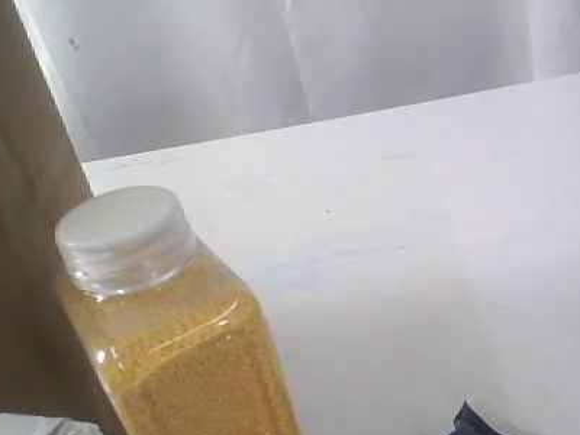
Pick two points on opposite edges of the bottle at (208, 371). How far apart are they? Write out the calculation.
Real size ≈ 5.3 cm
Opposite edges: (119, 418), (271, 339)
Size in pixels = √((271 - 119)² + (418 - 339)²) = 171 px
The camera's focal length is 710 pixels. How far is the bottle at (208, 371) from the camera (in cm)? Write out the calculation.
Distance = focal length × real size / size in pixels = 710 × 5.3 / 171 = 22.0 cm
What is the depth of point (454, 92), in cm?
77.4
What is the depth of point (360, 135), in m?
0.651
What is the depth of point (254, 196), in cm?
58.2
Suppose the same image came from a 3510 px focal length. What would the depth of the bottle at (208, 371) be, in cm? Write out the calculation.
Distance = focal length × real size / size in pixels = 3510 × 5.3 / 171 = 108.8 cm
